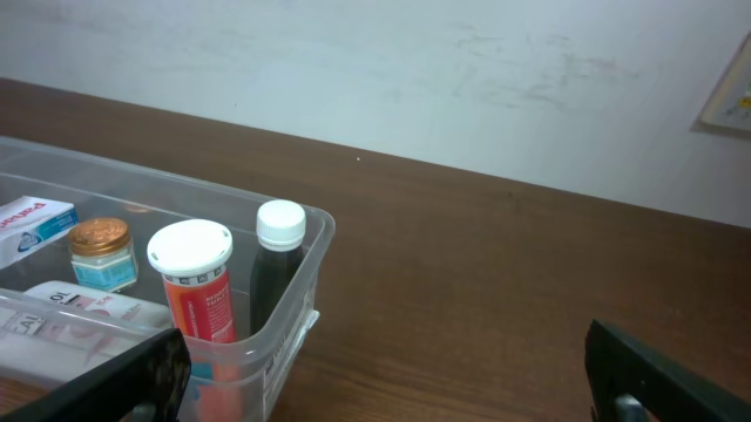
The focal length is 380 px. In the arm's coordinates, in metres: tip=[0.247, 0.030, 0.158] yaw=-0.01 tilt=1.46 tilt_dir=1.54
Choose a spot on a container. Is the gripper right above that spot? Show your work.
Container: at (102, 256)
Going straight down, the gripper lands: below the image
Offset right in the image: about -0.187 m
Offset up in the image: about 0.158 m
Image right, in the arm's axes = (cos(yaw), sin(yaw)) = (cos(-0.01), sin(-0.01)) = (1.000, -0.010)
Image up, in the arm's axes = (-sin(yaw), cos(yaw)) = (0.010, 1.000)
Move = offset right * image right + offset up * image up = -0.187 * (1.000, -0.010) + 0.158 * (0.010, 1.000) = (-0.185, 0.160) m
New position = tip + move = (0.247, 0.030) + (-0.185, 0.160) = (0.062, 0.190) m
Length of the move = sqrt((-0.185)^2 + 0.160^2) = 0.245 m
Lined up (within 0.02 m)? 0.245 >= 0.02, so no
